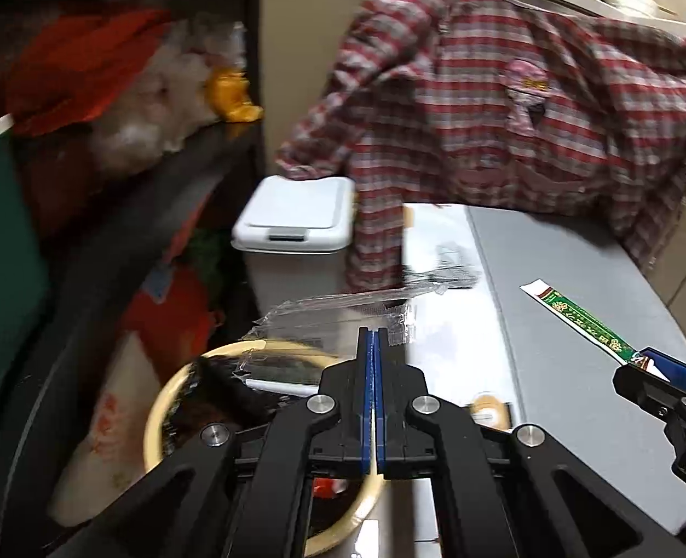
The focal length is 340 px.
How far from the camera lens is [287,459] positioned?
64 mm

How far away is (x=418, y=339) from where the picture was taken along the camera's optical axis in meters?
0.418

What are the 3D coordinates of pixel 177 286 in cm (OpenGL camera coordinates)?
(-26.8, -1.6, -49.8)

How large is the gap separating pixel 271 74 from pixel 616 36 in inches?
26.08

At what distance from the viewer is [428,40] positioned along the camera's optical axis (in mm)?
502

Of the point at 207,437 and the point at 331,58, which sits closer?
the point at 207,437

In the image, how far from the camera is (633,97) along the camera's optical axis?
1.100ft

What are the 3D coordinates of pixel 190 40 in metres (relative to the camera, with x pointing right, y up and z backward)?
(-0.319, 0.460, -0.496)

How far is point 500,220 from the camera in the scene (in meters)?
0.629

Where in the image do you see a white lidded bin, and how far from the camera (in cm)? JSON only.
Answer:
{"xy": [294, 222], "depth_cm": 54.3}

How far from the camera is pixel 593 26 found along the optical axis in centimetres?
32.9

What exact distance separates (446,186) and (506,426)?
53.7 centimetres

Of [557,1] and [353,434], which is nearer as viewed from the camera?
[353,434]

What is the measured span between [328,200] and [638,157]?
57.4 centimetres

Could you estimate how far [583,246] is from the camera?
1.856ft

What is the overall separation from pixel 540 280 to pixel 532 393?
0.228 m

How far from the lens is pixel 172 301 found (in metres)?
0.477

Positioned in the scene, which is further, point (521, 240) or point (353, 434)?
point (521, 240)

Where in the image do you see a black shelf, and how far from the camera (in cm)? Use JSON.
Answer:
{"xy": [193, 181], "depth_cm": 39.7}

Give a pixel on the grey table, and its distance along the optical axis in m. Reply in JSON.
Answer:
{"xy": [582, 417], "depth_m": 0.305}

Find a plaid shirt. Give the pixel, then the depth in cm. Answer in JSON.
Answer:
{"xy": [511, 115], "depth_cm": 55.1}

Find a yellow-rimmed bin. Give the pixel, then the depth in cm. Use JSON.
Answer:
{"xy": [166, 406], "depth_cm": 34.9}
